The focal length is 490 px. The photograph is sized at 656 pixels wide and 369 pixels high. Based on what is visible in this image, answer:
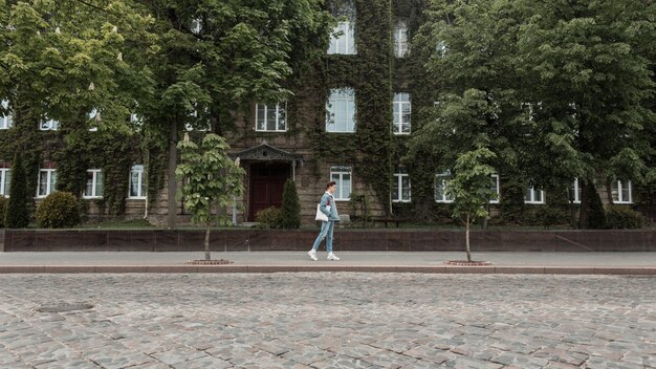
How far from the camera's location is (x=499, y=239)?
647 inches

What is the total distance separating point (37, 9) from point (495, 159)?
47.7 ft

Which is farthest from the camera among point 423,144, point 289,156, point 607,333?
point 289,156

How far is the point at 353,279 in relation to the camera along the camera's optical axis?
10711 mm

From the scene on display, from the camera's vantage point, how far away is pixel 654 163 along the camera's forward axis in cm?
2030

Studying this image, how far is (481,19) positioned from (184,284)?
14184mm

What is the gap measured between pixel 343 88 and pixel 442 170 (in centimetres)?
955

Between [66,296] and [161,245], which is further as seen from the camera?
[161,245]

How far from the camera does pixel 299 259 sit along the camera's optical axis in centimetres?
1380

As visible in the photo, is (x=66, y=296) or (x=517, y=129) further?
(x=517, y=129)

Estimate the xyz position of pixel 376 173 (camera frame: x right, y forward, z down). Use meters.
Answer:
(2.64, 26.67, -0.60)

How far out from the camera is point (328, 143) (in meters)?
26.9

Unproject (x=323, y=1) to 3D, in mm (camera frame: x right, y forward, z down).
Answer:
(-198, 20688, -7675)

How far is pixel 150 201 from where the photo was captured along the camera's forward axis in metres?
26.5

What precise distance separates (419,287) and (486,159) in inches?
245

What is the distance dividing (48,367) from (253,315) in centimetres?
276

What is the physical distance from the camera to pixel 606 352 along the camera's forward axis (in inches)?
186

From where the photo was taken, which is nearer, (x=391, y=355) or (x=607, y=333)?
(x=391, y=355)

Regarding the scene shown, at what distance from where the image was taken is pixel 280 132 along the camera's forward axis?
27.0 meters

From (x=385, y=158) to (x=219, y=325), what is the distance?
21.6 m

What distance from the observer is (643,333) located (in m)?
5.56

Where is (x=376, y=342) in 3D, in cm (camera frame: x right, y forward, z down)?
(50, 509, 163)

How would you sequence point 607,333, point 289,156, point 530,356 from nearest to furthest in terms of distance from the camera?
1. point 530,356
2. point 607,333
3. point 289,156
